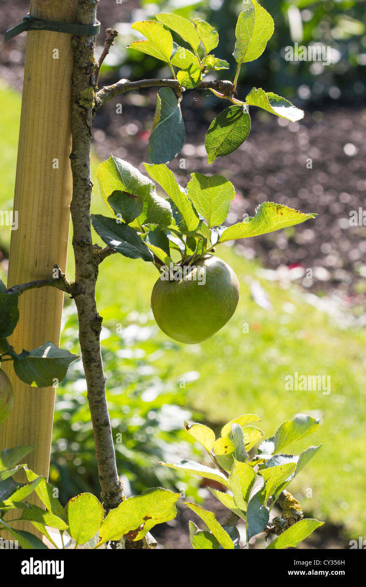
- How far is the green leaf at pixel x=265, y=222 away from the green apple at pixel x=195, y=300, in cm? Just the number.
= 9.2
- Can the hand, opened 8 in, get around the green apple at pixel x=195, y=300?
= yes
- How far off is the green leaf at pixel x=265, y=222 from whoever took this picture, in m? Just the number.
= 0.756
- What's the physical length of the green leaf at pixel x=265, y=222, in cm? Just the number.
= 8.3
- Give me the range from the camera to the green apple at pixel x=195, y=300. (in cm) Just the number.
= 77.4
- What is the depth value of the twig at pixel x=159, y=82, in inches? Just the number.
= 31.2
